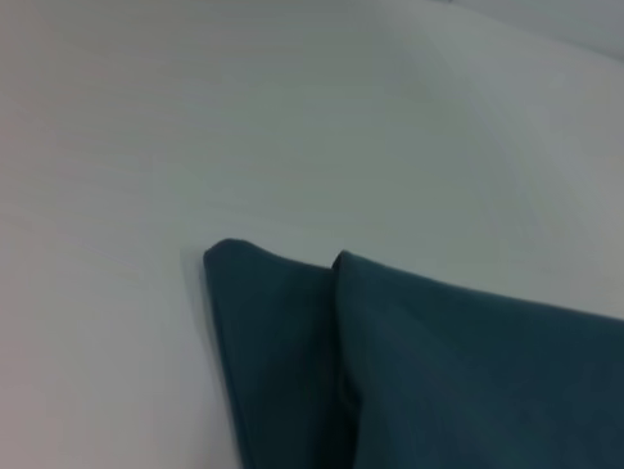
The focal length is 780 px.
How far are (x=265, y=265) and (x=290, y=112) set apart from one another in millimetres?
193

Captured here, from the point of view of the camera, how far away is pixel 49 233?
1.030 feet

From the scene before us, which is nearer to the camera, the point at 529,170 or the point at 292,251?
the point at 292,251

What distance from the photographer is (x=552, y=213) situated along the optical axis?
55.1cm

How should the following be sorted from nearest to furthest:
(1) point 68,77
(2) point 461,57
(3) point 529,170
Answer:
(1) point 68,77
(3) point 529,170
(2) point 461,57

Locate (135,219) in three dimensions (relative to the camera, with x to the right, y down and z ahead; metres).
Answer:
(-0.078, -0.007, 0.346)

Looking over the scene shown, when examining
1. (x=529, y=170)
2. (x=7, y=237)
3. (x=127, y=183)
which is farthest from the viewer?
(x=529, y=170)

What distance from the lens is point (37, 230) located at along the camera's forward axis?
313 mm

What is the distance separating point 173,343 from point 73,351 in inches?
1.49

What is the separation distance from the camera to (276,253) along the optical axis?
368mm

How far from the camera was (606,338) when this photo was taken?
0.41 m

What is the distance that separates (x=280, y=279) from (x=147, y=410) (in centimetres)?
10.0

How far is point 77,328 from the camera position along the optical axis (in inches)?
10.93

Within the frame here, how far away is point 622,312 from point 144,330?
29.8 cm

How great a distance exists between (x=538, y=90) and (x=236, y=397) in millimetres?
635

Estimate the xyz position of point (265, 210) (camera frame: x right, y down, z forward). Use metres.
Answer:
(-0.024, -0.012, 0.397)

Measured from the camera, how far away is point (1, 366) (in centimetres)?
25.0

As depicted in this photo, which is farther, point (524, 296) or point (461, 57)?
point (461, 57)

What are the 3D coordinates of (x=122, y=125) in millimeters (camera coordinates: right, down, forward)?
(-100, -58, 410)

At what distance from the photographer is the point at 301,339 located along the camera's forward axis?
31.7 centimetres

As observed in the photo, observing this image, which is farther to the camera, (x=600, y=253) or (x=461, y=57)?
(x=461, y=57)

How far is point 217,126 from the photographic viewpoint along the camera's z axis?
17.82 inches

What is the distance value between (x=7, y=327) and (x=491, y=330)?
22.1cm
